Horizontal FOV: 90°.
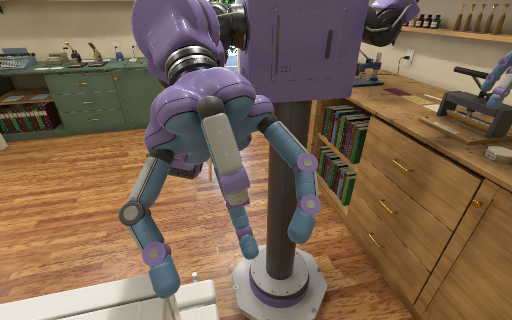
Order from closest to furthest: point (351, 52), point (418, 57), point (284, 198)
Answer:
point (351, 52) < point (284, 198) < point (418, 57)

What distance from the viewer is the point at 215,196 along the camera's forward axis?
2.159 metres

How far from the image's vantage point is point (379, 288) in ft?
4.771

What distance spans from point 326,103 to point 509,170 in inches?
51.02

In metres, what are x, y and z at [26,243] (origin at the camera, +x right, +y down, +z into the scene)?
(-1.551, 0.564, 1.736)

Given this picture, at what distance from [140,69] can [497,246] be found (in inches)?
129.33

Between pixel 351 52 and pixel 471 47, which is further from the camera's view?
pixel 471 47

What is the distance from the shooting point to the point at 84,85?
2.911m

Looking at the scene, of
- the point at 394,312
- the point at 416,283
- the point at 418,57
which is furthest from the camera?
the point at 418,57

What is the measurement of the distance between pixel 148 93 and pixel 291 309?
2.820 metres

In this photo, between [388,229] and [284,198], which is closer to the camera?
[284,198]

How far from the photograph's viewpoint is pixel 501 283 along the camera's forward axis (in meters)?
0.871

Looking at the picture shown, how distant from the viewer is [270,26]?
69.0cm

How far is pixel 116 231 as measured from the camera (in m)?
1.827

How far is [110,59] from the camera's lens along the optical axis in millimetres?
3316

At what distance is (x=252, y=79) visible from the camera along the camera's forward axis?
0.752 meters

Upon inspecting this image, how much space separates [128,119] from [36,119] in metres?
0.999

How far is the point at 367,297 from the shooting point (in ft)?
4.625

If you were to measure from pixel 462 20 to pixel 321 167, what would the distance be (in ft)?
4.301

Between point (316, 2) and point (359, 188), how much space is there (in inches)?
47.00

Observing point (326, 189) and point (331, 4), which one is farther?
point (326, 189)

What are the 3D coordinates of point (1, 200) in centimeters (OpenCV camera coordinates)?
(-210.1, 33.4, 212.1)

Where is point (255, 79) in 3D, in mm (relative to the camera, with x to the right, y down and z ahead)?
(-1, -236, 754)
